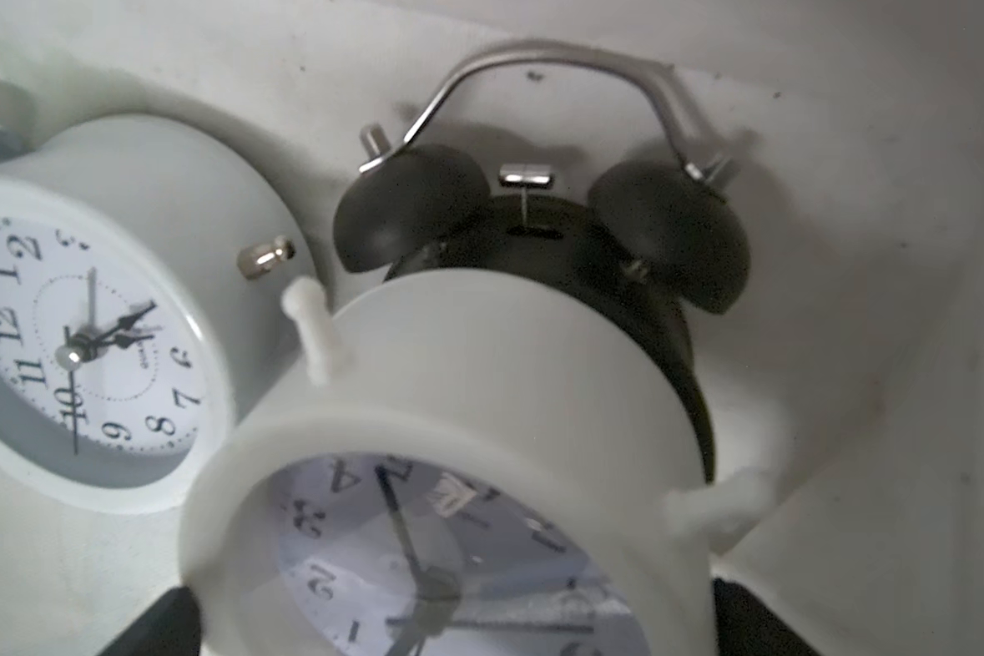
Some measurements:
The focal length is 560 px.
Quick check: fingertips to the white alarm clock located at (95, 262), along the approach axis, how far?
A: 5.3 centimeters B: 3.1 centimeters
A

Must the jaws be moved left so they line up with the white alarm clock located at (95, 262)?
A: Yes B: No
A

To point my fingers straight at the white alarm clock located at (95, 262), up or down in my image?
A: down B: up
B

